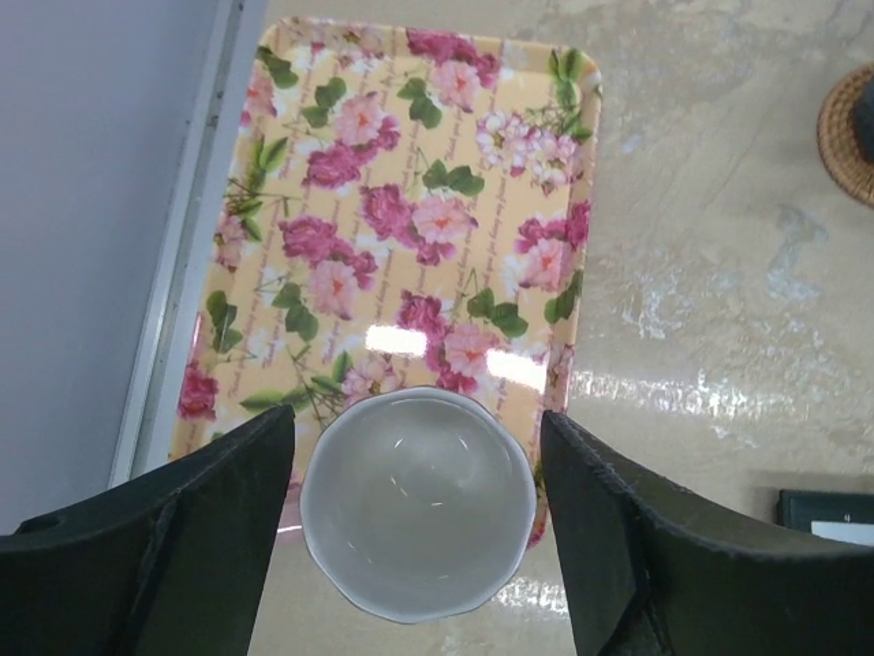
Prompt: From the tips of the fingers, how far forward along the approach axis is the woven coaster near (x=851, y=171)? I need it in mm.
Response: ~199 millimeters.

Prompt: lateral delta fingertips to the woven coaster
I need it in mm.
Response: Right 252 millimeters.

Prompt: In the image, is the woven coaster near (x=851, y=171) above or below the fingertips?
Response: Above.

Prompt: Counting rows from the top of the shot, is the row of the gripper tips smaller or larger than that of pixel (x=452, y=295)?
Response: Larger.

